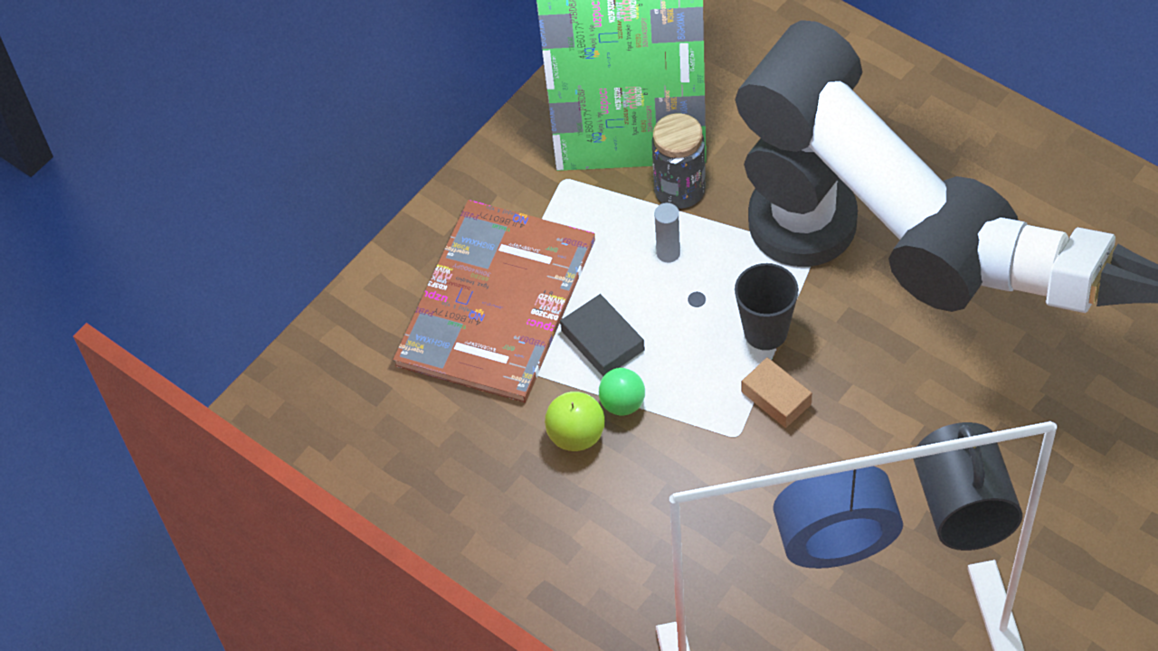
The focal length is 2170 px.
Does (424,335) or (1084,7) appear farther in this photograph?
(1084,7)

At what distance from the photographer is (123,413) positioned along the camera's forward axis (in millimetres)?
2347

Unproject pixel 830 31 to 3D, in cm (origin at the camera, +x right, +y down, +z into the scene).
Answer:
(27.5, -32.3, 237.9)

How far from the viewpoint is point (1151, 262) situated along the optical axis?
227.1 centimetres

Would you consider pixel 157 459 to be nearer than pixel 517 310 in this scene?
Yes

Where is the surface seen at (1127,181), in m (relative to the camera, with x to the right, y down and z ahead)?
(0.662, -0.174, 2.618)

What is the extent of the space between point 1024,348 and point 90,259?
1770mm

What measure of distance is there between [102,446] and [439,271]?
1077mm

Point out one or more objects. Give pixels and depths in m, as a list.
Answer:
- ball (621, 391): 2.443 m
- mug (968, 490): 1.962 m

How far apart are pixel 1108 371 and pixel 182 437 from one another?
1043 millimetres

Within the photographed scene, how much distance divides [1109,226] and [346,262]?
1449 millimetres

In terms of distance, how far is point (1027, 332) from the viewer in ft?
8.243

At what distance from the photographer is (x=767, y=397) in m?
2.454

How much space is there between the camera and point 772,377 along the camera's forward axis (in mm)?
2468

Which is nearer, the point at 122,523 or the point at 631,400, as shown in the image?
the point at 631,400

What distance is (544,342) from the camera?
2.527 meters

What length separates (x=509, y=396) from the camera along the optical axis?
2.506 meters

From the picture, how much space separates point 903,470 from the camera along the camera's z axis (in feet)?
7.956
